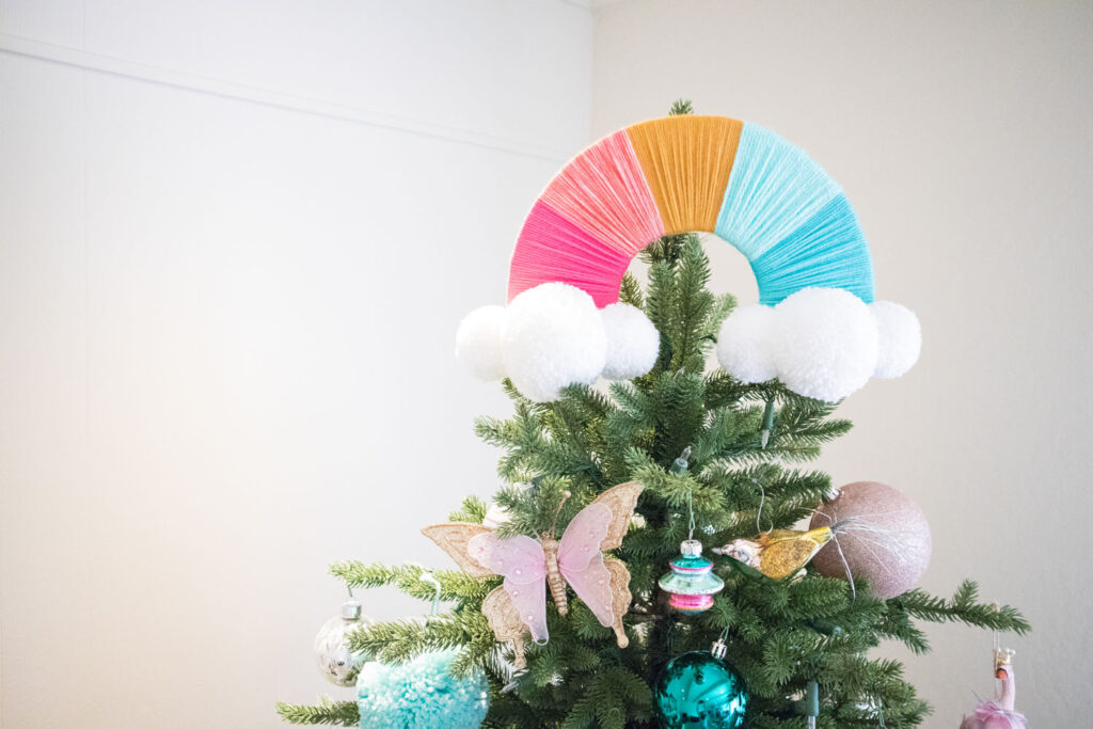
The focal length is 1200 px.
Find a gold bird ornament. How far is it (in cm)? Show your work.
Location: (777, 551)
Edge pixels: (714, 553), (829, 539)
Span in the image = sqrt((829 - 714)^2 + (553 - 539)^2) = 116 px
Actual span: about 7.8 cm
Depth = focal length * actual span / span in the image = 1200 * 7.8 / 116 = 80.7 cm
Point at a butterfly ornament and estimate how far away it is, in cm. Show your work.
Location: (549, 567)
Edge pixels: (465, 572), (626, 565)
Span in the image = sqrt((626 - 465)^2 + (572 - 565)^2) = 161 px
Actual span: about 11.0 cm
Depth = focal length * actual span / span in the image = 1200 * 11.0 / 161 = 82.0 cm
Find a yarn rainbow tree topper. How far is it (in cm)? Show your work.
Location: (685, 197)
Edge pixels: (511, 267), (869, 264)
Span in the image = sqrt((869 - 511)^2 + (267 - 264)^2) = 358 px
Actual span: about 23.8 cm
Depth = focal length * actual span / span in the image = 1200 * 23.8 / 358 = 79.8 cm
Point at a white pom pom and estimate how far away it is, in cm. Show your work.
Location: (553, 339)
Edge pixels: (538, 400), (567, 284)
Span in the image = sqrt((567 - 538)^2 + (400 - 284)^2) = 120 px
Actual span: about 7.7 cm
Depth = focal length * actual span / span in the image = 1200 * 7.7 / 120 = 77.0 cm
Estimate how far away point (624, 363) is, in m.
0.81
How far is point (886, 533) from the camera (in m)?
0.85
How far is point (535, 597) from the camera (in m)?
0.82
